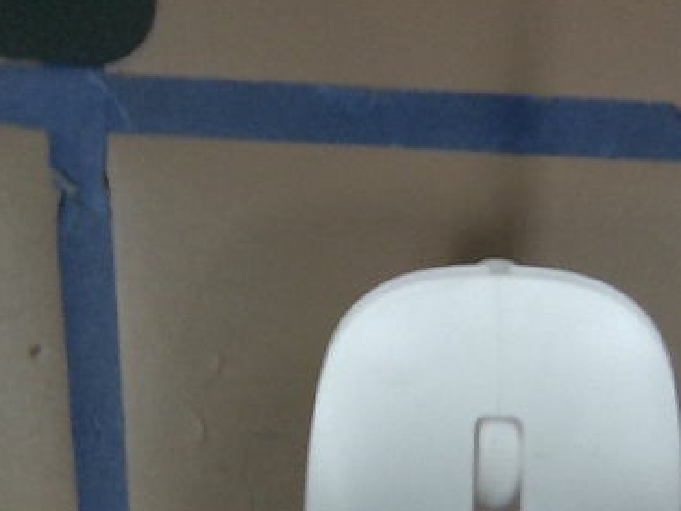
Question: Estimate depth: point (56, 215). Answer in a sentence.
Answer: The distance from the camera to point (56, 215) is 6.3 in.

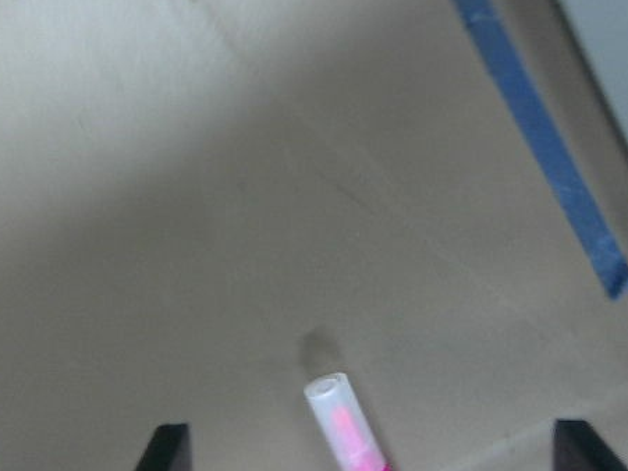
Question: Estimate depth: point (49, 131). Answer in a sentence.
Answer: The distance from the camera to point (49, 131) is 8.7 in.

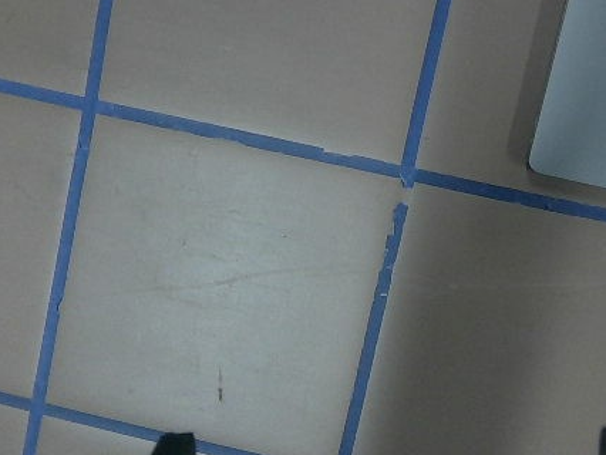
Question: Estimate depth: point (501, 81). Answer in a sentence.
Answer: The distance from the camera to point (501, 81) is 17.9 in.

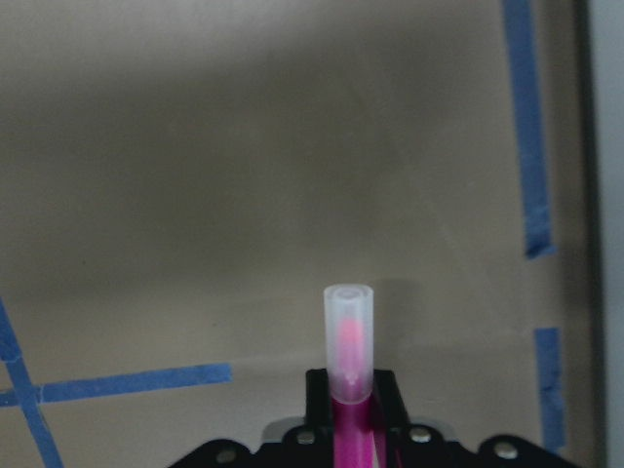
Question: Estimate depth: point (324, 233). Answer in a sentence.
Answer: The distance from the camera to point (324, 233) is 6.8 in.

